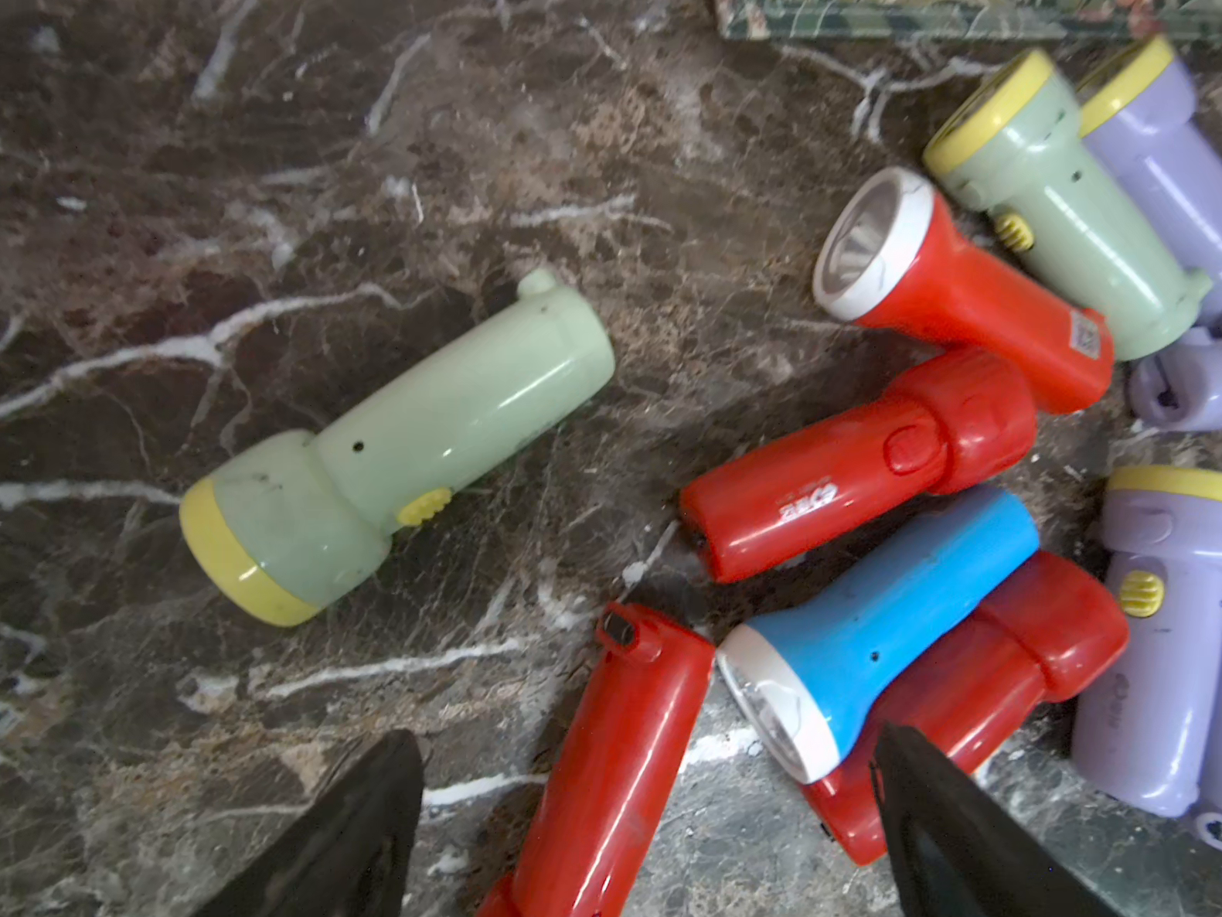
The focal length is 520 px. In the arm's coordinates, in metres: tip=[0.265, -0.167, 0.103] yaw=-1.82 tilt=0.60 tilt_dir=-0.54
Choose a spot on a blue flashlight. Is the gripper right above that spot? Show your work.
Blue flashlight: at (806, 665)
Spot straight below the gripper: (606, 662)
Gap right in the image ≈ 0.059 m
Gap up in the image ≈ 0.000 m
Image right, in the arm's axes = (cos(yaw), sin(yaw)) = (cos(-1.82), sin(-1.82)) = (-0.247, -0.969)
Image up, in the arm's axes = (-sin(yaw), cos(yaw)) = (0.969, -0.247)
Move = gap right × image right + gap up × image up = 0.059 × (-0.247, -0.969) + 0.000 × (0.969, -0.247) = (-0.015, -0.057) m
New position = tip + move = (0.265, -0.167) + (-0.015, -0.057) = (0.250, -0.224) m
Length of the move = √((-0.015)² + (-0.057)²) = 0.059 m
Lined up (within 0.02 m)? 0.059 ≥ 0.02, so no
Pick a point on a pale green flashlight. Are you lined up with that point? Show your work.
Pale green flashlight: at (1007, 159)
Spot straight below the gripper: (606, 662)
Gap right in the image ≈ 0.147 m
Gap up in the image ≈ 0.164 m
Image right, in the arm's axes = (cos(yaw), sin(yaw)) = (cos(-1.82), sin(-1.82)) = (-0.247, -0.969)
Image up, in the arm's axes = (-sin(yaw), cos(yaw)) = (0.969, -0.247)
Move = gap right × image right + gap up × image up = 0.147 × (-0.247, -0.969) + 0.164 × (0.969, -0.247) = (0.123, -0.183) m
New position = tip + move = (0.265, -0.167) + (0.123, -0.183) = (0.388, -0.350) m
Length of the move = √(0.123² + (-0.183)²) = 0.220 m
Lined up (within 0.02 m)? 0.220 ≥ 0.02, so no
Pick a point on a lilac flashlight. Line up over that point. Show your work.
Lilac flashlight: at (1142, 133)
Spot straight below the gripper: (606, 662)
Gap right in the image ≈ 0.207 m
Gap up in the image ≈ 0.181 m
Image right, in the arm's axes = (cos(yaw), sin(yaw)) = (cos(-1.82), sin(-1.82)) = (-0.247, -0.969)
Image up, in the arm's axes = (-sin(yaw), cos(yaw)) = (0.969, -0.247)
Move = gap right × image right + gap up × image up = 0.207 × (-0.247, -0.969) + 0.181 × (0.969, -0.247) = (0.124, -0.245) m
New position = tip + move = (0.265, -0.167) + (0.124, -0.245) = (0.389, -0.412) m
Length of the move = √(0.124² + (-0.245)²) = 0.275 m
Already lined up (within 0.02 m)? 0.275 ≥ 0.02, so no
